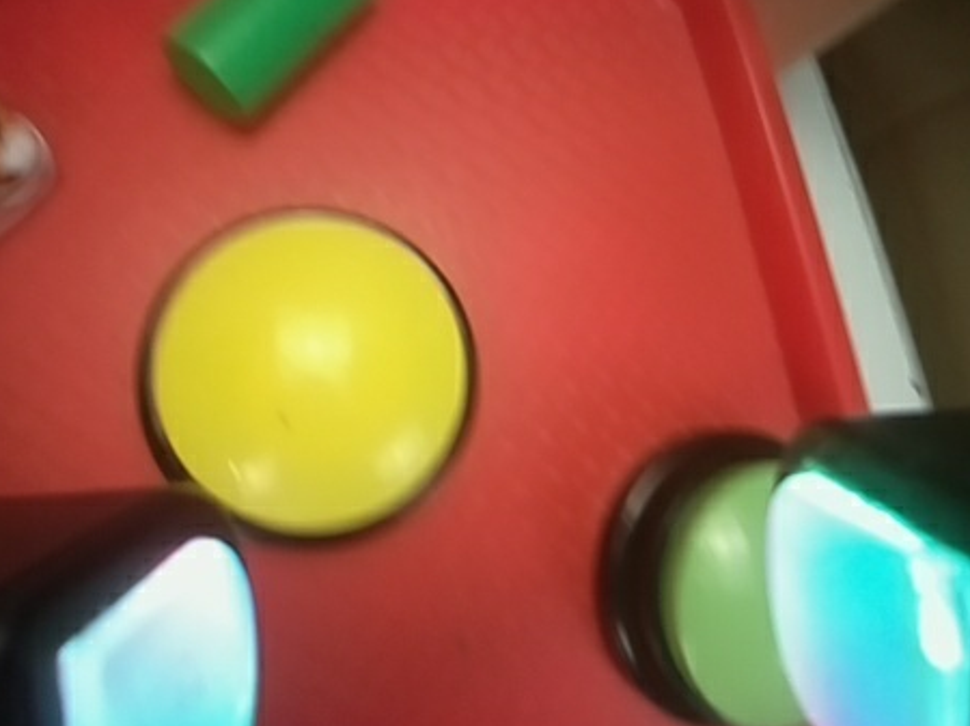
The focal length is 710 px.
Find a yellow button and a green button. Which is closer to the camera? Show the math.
Yellow button: pixel (307, 356), depth ≈ 15.7 cm
Green button: pixel (718, 625), depth ≈ 17.7 cm
Comparison: 15.7 < 17.7
Closer: yellow button
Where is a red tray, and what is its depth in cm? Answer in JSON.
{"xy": [550, 104], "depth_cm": 22.5}
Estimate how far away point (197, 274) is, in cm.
15.7
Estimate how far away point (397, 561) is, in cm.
18.8
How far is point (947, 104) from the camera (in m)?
0.24
